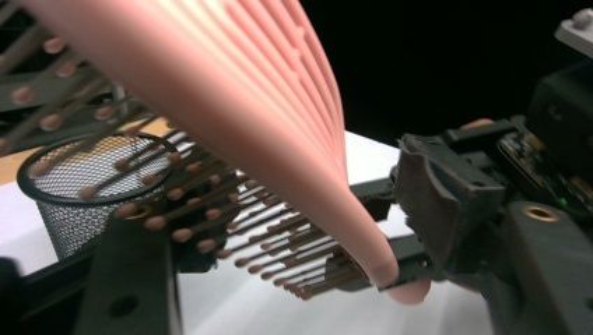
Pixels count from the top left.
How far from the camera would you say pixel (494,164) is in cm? 13.5 centimeters
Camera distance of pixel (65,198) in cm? 16.2 centimeters
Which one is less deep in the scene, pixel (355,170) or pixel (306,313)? Pixel (306,313)
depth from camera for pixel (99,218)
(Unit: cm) 17.4 centimeters
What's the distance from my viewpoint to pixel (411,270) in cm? 11.3 centimeters
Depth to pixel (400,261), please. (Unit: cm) 10.8 centimeters
